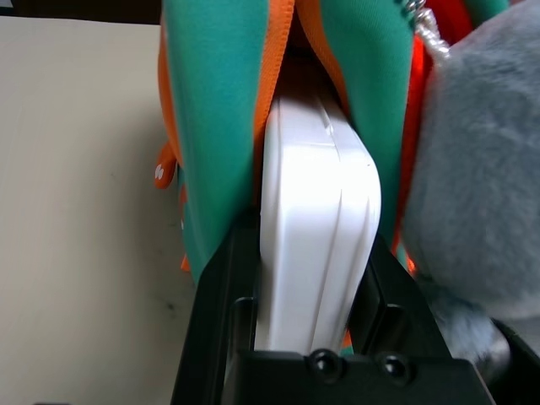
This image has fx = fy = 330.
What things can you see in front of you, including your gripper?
White case, teal-and-orange fabric item, grey fuzzy item, silvery chain, black gripper
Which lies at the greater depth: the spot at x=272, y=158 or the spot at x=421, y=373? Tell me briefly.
Probably the spot at x=272, y=158.
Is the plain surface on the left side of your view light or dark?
Light
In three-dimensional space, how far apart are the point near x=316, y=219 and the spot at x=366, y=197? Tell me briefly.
About 1.3cm apart.
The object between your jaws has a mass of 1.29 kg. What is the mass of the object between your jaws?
Its mass is 1.29 kg.
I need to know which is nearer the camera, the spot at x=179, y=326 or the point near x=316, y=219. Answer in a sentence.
It looks like the point near x=316, y=219 is nearer.
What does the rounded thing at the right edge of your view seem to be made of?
Soft, plush fabric
